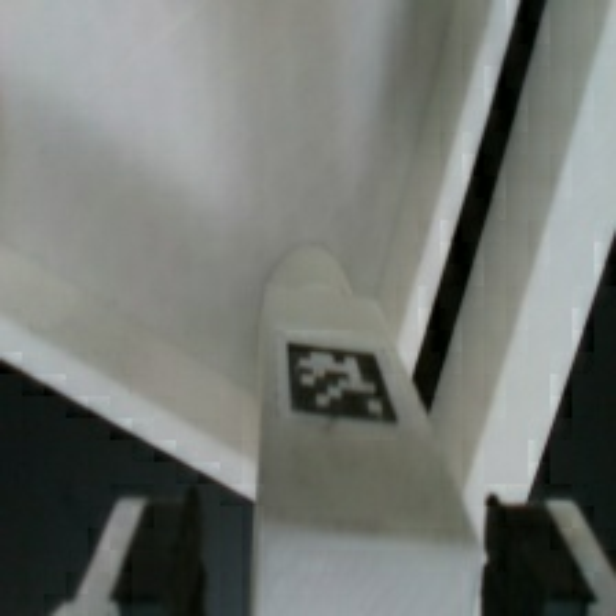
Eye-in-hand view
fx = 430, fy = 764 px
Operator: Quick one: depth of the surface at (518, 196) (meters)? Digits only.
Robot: 0.136
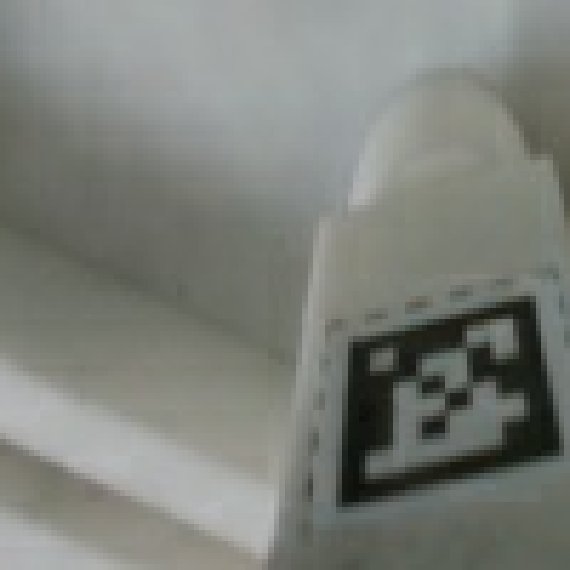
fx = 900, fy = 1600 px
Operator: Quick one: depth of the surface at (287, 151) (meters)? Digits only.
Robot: 0.147
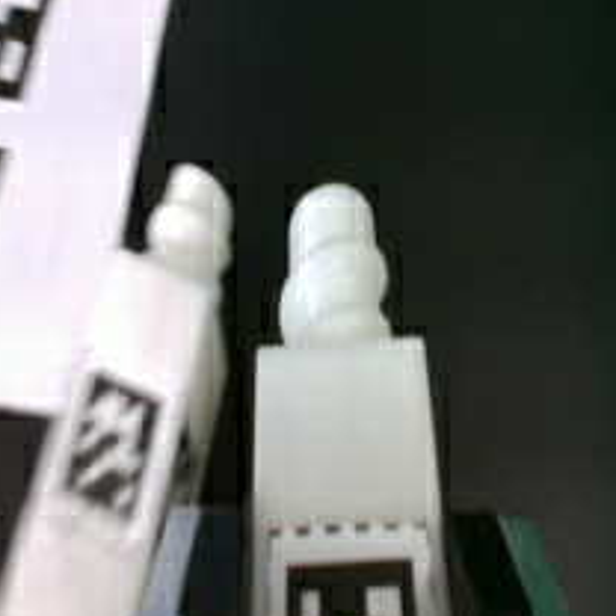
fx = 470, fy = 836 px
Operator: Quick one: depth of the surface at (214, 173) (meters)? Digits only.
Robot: 0.180
